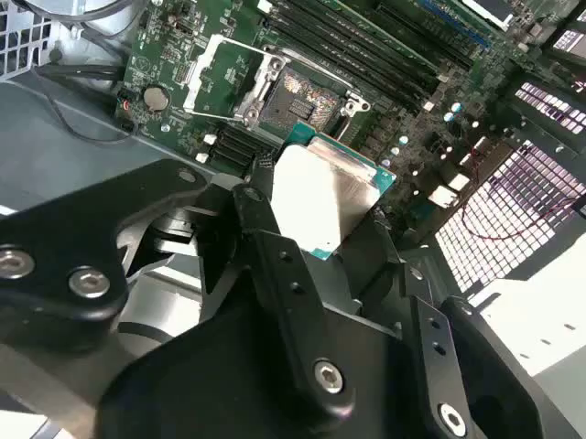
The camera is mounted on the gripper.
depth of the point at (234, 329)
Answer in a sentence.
Looking through the camera, the point at (234, 329) is about 2.8 in away.

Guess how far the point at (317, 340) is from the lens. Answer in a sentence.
The point at (317, 340) has a depth from the camera of 2.7 in.

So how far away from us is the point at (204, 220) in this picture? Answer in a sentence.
The distance between the lens and the point at (204, 220) is 4.2 in.

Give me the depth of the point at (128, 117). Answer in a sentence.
The distance between the lens and the point at (128, 117) is 12.5 in.

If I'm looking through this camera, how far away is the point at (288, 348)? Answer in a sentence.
The camera sees the point at (288, 348) at a depth of 2.5 in.

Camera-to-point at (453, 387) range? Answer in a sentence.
The z-distance from the camera to the point at (453, 387) is 2.9 in.

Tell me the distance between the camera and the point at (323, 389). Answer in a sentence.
The point at (323, 389) is at a depth of 2.3 in.

